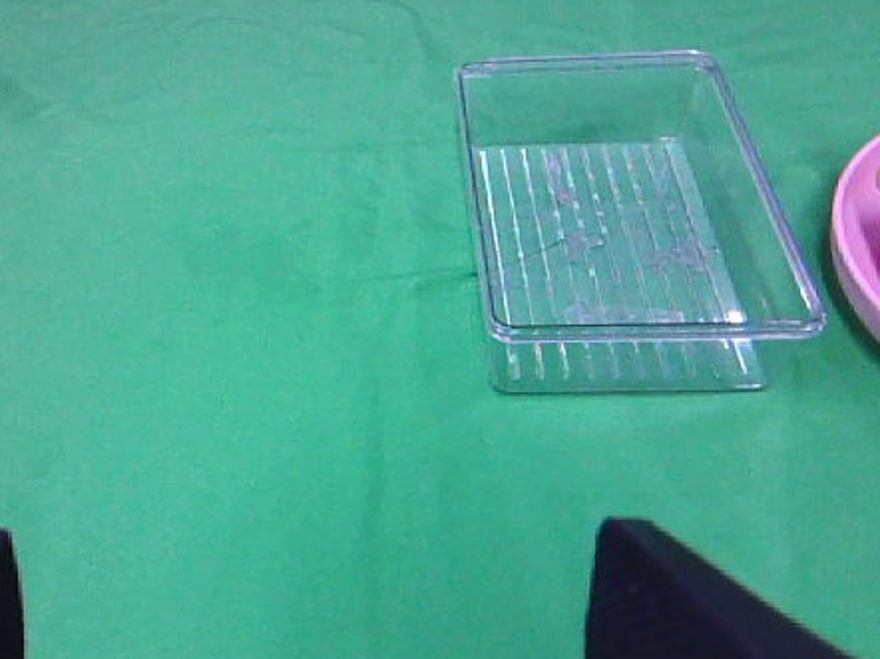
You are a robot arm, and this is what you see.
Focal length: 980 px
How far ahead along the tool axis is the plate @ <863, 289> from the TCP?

Approximately 30.5 cm.

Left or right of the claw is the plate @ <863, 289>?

Right.

